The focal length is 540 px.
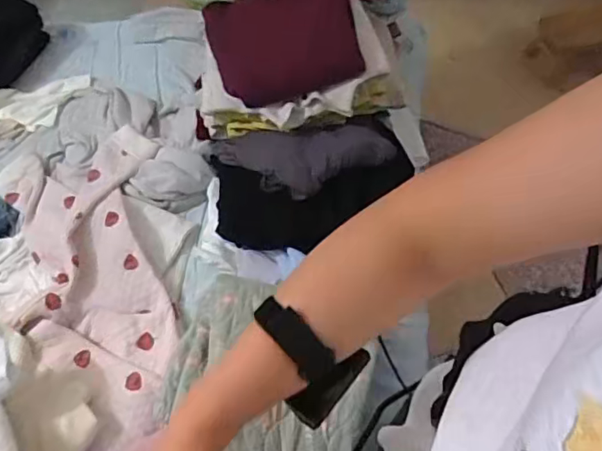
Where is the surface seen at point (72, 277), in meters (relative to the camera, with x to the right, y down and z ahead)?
(-0.440, 0.099, 1.002)

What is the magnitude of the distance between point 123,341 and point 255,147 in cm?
43.7

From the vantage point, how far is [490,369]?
0.395 meters

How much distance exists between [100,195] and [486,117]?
4.137ft

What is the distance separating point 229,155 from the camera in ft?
3.181

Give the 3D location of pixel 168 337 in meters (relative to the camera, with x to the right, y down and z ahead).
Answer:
(-0.248, 0.208, 0.987)

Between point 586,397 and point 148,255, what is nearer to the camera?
point 586,397

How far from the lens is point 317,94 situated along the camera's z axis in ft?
3.103

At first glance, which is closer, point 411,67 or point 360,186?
point 360,186

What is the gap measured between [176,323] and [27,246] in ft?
1.214

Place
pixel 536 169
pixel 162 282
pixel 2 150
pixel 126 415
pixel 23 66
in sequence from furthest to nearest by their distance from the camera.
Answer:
1. pixel 23 66
2. pixel 2 150
3. pixel 162 282
4. pixel 126 415
5. pixel 536 169

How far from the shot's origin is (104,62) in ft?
4.190

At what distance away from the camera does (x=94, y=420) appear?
2.880 feet

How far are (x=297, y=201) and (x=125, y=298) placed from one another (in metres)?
0.382

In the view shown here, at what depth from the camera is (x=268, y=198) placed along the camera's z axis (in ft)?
3.138

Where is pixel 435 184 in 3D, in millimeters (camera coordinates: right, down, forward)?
(84, -26, 353)

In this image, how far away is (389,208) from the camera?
0.370 m

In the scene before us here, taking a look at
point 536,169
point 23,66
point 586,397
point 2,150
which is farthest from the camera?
point 23,66

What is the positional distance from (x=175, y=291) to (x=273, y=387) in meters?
0.711

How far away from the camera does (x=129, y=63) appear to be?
1283 mm

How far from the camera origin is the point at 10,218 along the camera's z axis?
1101mm

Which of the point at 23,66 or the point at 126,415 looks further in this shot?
the point at 23,66

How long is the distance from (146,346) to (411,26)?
0.892 metres
